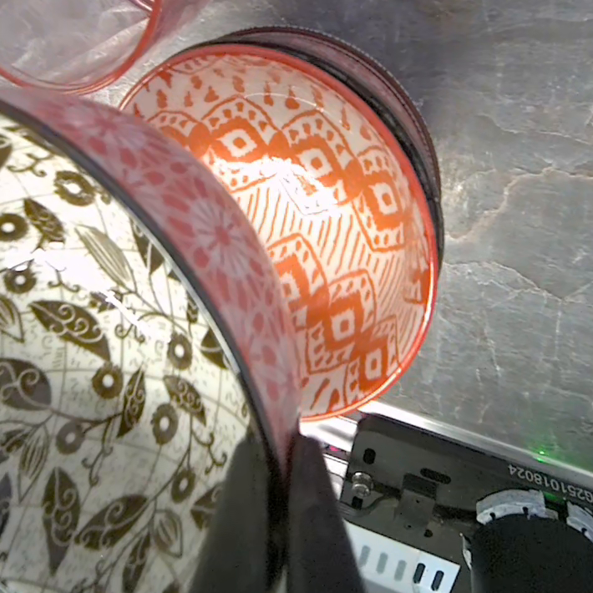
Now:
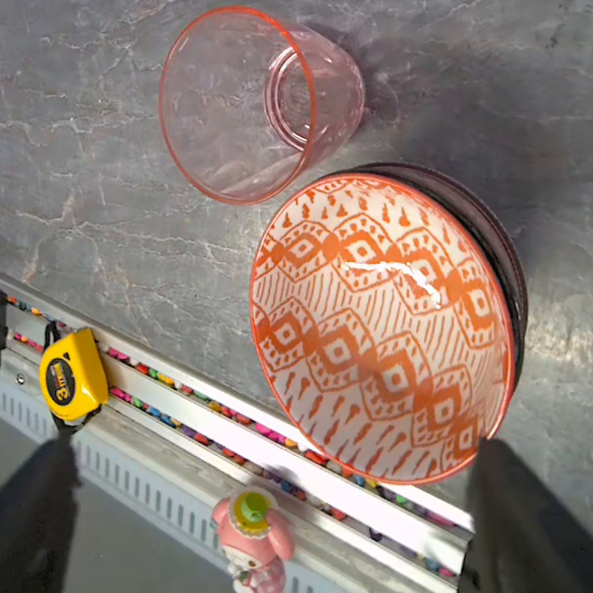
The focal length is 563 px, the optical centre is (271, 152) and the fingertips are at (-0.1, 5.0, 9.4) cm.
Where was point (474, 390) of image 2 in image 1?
[380, 301]
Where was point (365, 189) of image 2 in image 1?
[241, 65]
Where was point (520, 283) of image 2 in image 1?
[436, 173]
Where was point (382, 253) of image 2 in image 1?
[265, 143]
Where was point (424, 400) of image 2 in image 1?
[319, 312]
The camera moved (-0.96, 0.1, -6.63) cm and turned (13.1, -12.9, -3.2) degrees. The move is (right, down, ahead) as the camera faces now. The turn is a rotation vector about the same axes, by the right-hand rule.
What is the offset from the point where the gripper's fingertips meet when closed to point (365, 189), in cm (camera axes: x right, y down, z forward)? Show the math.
Match in image 1: (241, 65)
Lens distortion: small
With the camera's turn undone = (241, 65) rotated by (-13.1, 12.9, 3.2) degrees = (370, 197)
Parallax in y = 197 - 189 = 8 px, too small to triangulate
Estimated depth ~ 23.9 cm
Right of the camera = (x - centre x) * depth / focal length = (365 - 271) * 23.9 / 563 = 4.0 cm
Down from the camera = (y - centre y) * depth / focal length = (189 - 152) * 23.9 / 563 = 1.6 cm
Offset = (right, down, depth) - fingertips = (4.0, 1.6, 23.9) - (-0.1, 5.0, 9.4) = (4.1, -3.4, 14.5) cm
If I closed now, would that point be between the fingertips? no
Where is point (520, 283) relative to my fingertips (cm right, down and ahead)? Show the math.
Match in image 1: (436, 173)
Lens distortion: small
With the camera's turn undone = (436, 173) rotated by (-13.1, 12.9, 3.2) degrees = (591, 330)
Parallax in x = 591 - 520 = 71 px
Pixels from centre = 591 - 271 = 320 px
Depth = (focal length * move right - pixels from centre * move ahead) / parallax = (563 * (-0.96) - 320 * (-6.63)) / 71 = (-540.48 - (-2121.6)) / 71 = 1581.12 / 71 = 22.3 cm
Right of the camera ~ 9.9 cm
Down from the camera ~ 4.9 cm
Offset = (right, down, depth) - fingertips = (9.9, 4.9, 22.3) - (-0.1, 5.0, 9.4) = (10.0, -0.1, 12.9) cm
If I closed now, would that point be between the fingertips? no
